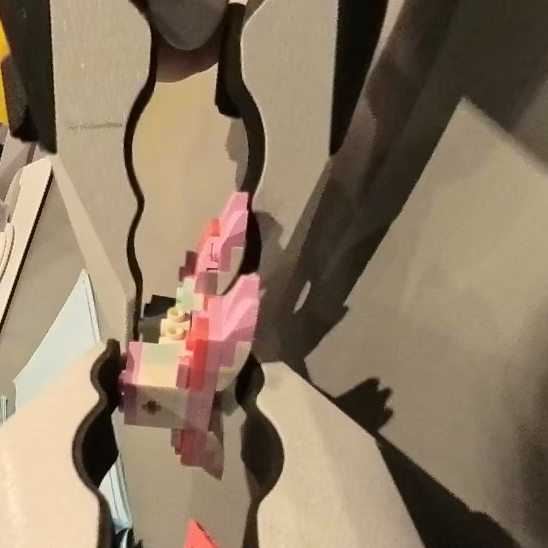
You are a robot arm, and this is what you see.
Distance of the spot at (289, 480) from the lens? 8.3 centimetres.
What is the depth value of the spot at (363, 221)? 18.8 centimetres.
From where this photo was taken, how far away is the spot at (374, 204)? 18.7 centimetres.
